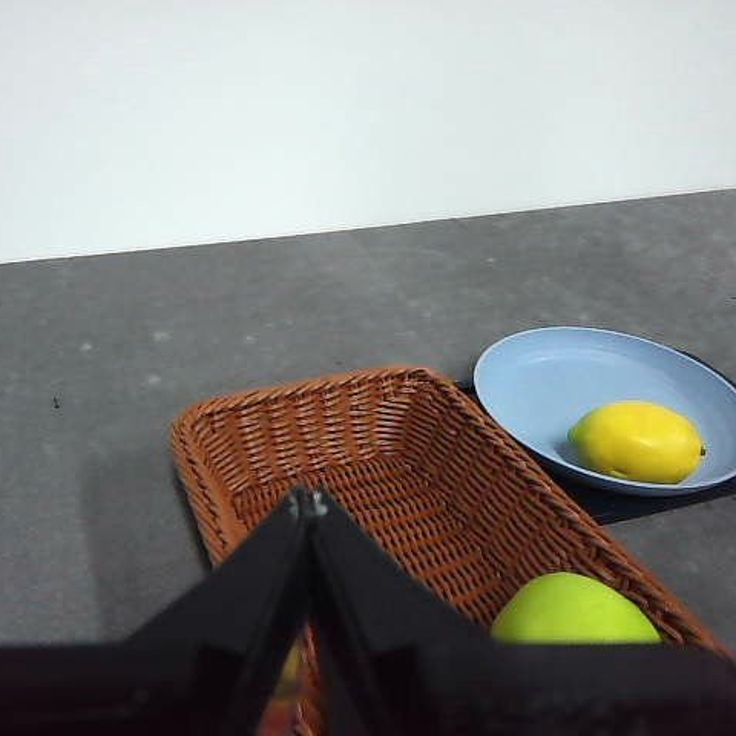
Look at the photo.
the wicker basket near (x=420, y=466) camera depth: 479mm
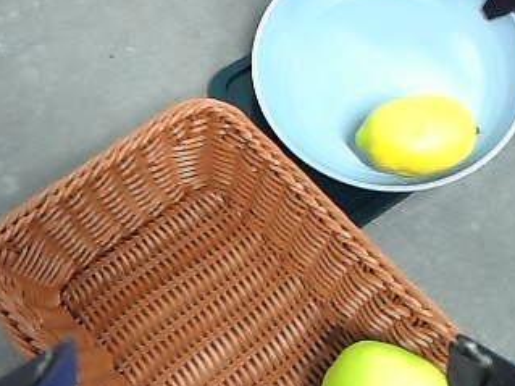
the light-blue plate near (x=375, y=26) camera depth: 589mm
